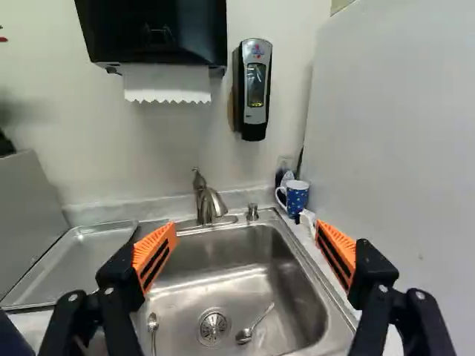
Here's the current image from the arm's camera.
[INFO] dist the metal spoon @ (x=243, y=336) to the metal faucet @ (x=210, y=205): 420 millimetres.
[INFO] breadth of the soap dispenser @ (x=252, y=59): 121 millimetres.
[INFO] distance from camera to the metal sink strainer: 568 millimetres.
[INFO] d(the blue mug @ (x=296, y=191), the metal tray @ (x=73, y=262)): 759 millimetres.
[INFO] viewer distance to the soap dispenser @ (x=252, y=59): 521 millimetres.
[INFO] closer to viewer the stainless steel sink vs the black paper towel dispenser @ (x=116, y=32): The black paper towel dispenser.
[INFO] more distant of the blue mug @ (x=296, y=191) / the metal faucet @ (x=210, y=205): The blue mug.
